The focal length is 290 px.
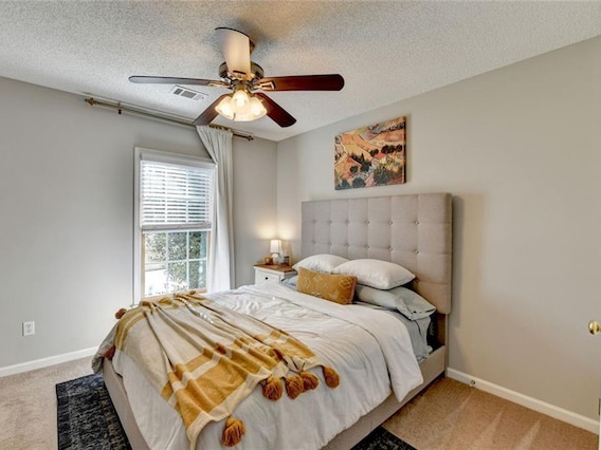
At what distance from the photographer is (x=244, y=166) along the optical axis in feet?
13.1

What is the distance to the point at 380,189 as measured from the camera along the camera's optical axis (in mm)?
3060

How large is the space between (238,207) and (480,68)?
298cm

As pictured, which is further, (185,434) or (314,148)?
(314,148)

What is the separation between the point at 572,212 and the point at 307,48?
7.03ft

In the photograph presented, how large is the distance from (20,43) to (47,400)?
2.58 meters

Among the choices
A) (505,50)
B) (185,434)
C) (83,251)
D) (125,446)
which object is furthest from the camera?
(83,251)

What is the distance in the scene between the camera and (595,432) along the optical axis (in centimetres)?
187

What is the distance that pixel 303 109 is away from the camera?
3.10m

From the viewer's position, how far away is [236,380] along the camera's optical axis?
1.28 m

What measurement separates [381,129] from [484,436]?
2.62m

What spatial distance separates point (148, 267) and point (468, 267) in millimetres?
3221

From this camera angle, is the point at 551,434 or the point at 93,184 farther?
the point at 93,184

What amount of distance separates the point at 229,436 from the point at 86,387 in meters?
1.97

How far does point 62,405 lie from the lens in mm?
2063

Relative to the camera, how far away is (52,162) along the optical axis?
2.64 m

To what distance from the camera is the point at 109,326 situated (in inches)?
116

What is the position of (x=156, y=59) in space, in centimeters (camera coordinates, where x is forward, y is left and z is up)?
(216, 110, 125)

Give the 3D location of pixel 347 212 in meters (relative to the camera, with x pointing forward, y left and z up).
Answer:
(3.22, -0.52, 0.13)

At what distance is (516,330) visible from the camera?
7.32 feet

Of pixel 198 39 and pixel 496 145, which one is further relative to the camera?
pixel 496 145

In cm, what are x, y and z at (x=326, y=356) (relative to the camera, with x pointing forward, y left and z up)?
(157, -14, -72)

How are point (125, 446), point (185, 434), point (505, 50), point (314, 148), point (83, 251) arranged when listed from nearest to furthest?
point (185, 434) < point (125, 446) < point (505, 50) < point (83, 251) < point (314, 148)
